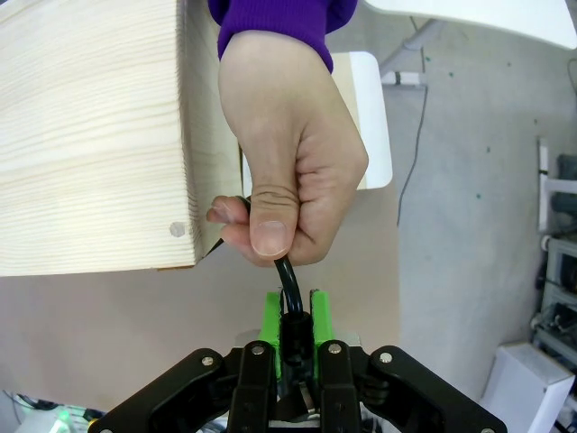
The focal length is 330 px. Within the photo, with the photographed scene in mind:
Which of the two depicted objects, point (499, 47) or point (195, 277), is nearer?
point (195, 277)

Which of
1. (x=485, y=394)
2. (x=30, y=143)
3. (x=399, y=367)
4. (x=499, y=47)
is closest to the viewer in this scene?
(x=399, y=367)

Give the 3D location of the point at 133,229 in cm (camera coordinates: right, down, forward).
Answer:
(-8.0, 0.3, 15.7)

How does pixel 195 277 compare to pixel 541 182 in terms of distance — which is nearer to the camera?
pixel 195 277

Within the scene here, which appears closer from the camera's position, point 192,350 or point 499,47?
point 192,350

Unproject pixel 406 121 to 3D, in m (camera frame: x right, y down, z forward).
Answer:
(0.537, -0.468, 1.378)

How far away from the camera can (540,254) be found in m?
1.50

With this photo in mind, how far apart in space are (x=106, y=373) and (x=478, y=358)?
1.88 metres

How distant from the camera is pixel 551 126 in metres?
1.40

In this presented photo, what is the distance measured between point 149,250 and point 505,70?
190.9 cm

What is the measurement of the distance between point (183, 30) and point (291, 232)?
5.06 inches

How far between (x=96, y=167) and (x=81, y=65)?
0.202 ft

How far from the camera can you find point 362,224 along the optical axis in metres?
0.51

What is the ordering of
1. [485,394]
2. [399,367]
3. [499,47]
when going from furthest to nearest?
[485,394], [499,47], [399,367]

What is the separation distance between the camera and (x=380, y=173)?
44.3cm

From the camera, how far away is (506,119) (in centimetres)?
138.5

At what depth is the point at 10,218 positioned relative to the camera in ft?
0.50

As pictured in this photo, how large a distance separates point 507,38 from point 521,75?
0.742 ft

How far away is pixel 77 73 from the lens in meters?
0.14

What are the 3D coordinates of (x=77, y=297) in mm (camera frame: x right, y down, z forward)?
(-394, 137, 509)

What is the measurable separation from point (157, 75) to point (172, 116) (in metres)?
0.03

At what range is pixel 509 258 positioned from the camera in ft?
4.91

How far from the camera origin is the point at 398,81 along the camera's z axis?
1.32 meters
